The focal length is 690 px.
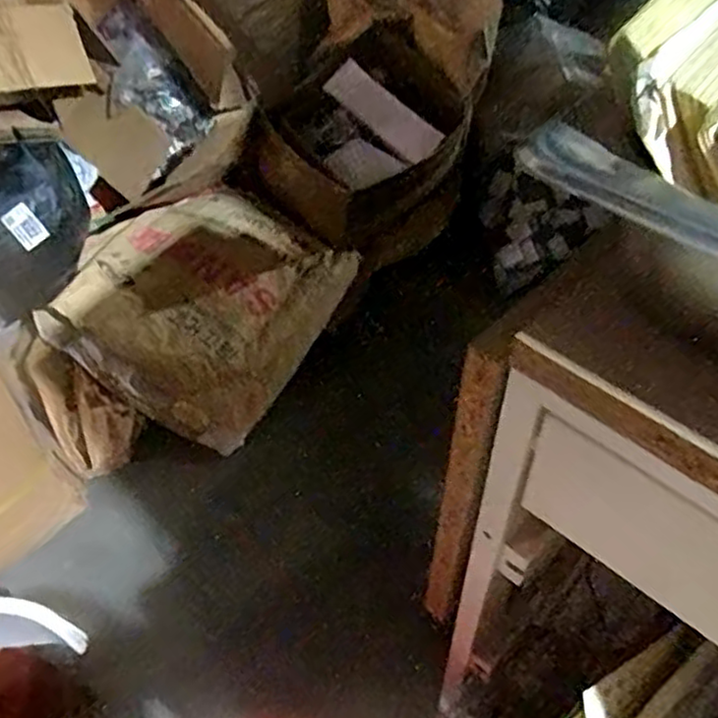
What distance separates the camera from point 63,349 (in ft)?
3.430

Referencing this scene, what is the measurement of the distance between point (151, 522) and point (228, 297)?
14.76 inches

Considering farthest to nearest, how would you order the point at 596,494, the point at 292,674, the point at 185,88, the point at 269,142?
1. the point at 269,142
2. the point at 185,88
3. the point at 292,674
4. the point at 596,494

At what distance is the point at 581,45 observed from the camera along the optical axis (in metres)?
1.156

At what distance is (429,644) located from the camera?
103.6 centimetres

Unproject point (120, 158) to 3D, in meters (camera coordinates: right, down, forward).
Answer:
(-0.392, -0.329, 1.139)

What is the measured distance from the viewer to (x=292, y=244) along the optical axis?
3.949 feet

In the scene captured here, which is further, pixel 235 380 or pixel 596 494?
pixel 235 380

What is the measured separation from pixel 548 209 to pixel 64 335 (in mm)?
824

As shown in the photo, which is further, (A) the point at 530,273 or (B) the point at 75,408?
(A) the point at 530,273

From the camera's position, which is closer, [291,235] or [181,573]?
[181,573]

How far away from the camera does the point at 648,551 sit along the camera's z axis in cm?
27.3

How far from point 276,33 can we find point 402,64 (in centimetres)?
24.1

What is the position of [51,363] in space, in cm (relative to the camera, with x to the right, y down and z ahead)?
(-46.2, 0.7, 104.2)

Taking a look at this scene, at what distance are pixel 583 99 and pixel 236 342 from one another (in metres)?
0.714

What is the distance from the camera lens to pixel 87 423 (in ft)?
3.383

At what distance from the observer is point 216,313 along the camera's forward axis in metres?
1.124

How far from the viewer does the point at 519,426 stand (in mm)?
285

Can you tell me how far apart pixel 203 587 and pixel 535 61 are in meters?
1.041

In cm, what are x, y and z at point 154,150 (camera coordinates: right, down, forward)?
(-33.6, -34.2, 114.1)

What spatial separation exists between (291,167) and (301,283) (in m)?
0.221

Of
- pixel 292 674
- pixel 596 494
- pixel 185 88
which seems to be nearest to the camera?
pixel 596 494

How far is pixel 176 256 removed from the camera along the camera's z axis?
1.167 m
